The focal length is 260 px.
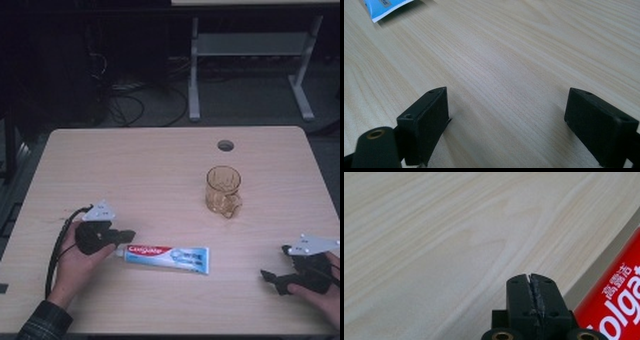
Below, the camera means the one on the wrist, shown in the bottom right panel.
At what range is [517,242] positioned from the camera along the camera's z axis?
0.166 m

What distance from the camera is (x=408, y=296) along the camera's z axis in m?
0.138

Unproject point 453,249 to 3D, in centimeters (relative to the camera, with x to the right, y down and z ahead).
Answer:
(-2.3, -0.4, 15.8)

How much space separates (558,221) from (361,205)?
0.131 m

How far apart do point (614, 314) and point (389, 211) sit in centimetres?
14.5

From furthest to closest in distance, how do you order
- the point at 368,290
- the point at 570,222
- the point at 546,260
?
the point at 570,222 → the point at 546,260 → the point at 368,290

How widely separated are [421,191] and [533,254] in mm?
89

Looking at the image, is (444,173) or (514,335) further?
(444,173)

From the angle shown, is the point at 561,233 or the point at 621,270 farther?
the point at 561,233

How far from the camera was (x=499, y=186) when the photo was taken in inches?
7.66

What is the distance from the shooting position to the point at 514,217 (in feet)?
0.584

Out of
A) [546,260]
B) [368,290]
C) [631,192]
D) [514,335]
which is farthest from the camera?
[631,192]

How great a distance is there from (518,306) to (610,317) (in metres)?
0.054

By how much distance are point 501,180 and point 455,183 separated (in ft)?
0.113

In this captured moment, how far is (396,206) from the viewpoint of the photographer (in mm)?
174

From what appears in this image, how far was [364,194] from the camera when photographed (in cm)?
17.7

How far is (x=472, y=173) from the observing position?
0.200 meters

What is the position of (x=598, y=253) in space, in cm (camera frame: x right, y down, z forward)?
(7.0, -0.2, 16.7)

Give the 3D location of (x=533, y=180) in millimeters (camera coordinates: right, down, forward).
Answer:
(33, -58, 202)

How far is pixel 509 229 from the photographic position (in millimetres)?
171

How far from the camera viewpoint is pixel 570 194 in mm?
198

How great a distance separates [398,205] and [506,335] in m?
0.134
